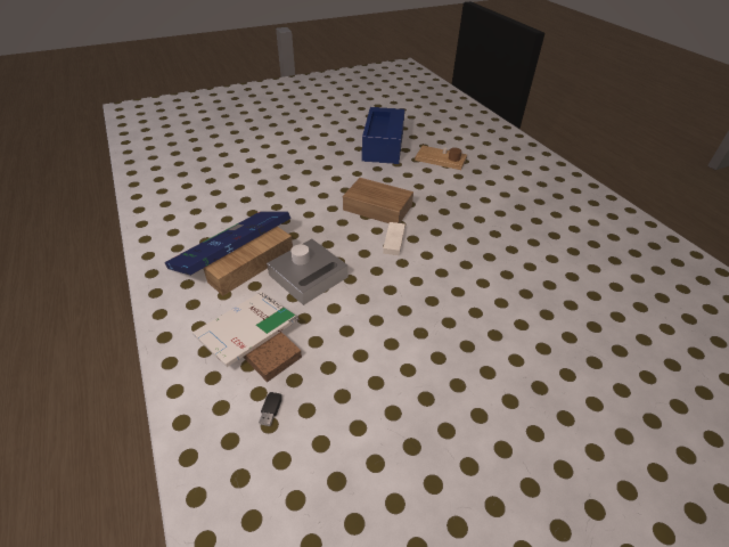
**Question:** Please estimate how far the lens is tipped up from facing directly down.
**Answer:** 47 degrees

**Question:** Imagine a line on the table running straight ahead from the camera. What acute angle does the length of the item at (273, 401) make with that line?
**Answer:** 10 degrees

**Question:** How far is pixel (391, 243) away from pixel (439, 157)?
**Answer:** 27 centimetres

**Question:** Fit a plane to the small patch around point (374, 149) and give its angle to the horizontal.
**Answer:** 90 degrees

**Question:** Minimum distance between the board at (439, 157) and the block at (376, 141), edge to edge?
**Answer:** 3 centimetres

